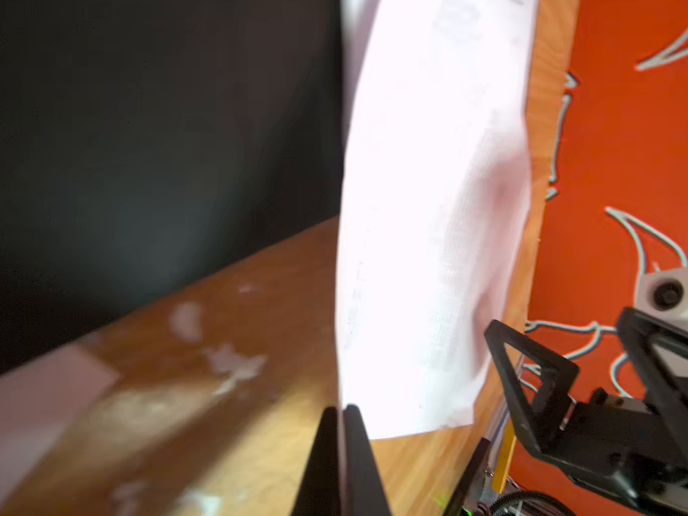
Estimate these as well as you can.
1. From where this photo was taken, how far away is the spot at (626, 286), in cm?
The camera is 46.8 centimetres from the spot at (626, 286).
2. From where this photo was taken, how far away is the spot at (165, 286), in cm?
The camera is 6.6 centimetres from the spot at (165, 286).
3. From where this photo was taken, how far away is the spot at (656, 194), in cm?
The camera is 42.3 centimetres from the spot at (656, 194).
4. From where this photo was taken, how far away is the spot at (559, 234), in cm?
The camera is 50.1 centimetres from the spot at (559, 234).
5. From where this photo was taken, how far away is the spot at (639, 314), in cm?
The camera is 15.9 centimetres from the spot at (639, 314).
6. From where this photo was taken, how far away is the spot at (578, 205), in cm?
The camera is 47.7 centimetres from the spot at (578, 205).
